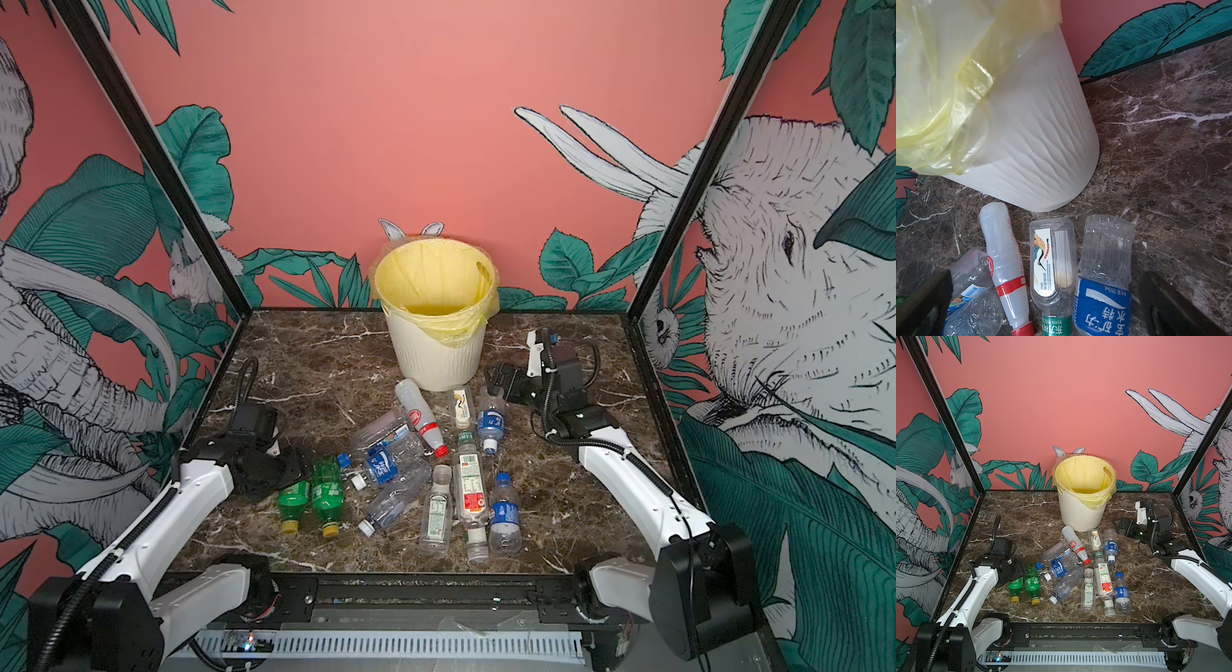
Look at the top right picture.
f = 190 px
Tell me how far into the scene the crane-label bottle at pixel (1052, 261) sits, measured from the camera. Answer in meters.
The depth is 0.242 m.

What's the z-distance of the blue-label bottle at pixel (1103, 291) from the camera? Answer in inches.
It's roughly 8.1 in from the lens.

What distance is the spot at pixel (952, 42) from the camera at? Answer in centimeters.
The camera is 10.6 cm from the spot at pixel (952, 42).

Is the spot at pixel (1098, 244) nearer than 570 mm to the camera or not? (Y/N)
Y

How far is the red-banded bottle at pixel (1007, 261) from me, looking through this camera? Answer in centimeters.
Looks like 28.4 cm.

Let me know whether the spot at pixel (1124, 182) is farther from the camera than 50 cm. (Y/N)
N

